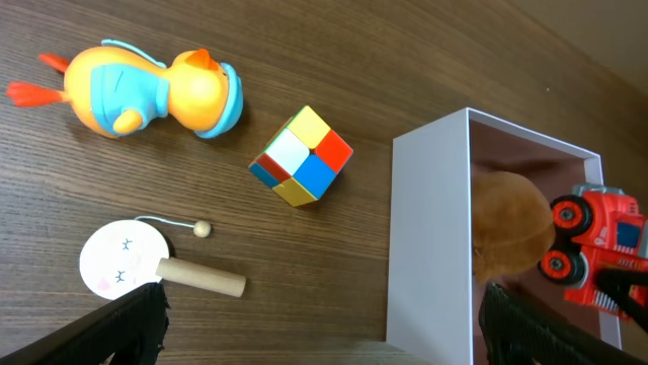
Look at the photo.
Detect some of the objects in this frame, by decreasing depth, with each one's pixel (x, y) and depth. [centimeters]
- brown plush toy: [513, 228]; 27.3 cm
- white storage box: [433, 301]; 24.7 cm
- colorful puzzle cube: [305, 156]; 23.1 cm
- wooden rattle drum: [122, 257]; 20.8 cm
- yellow blue toy duck: [113, 87]; 18.4 cm

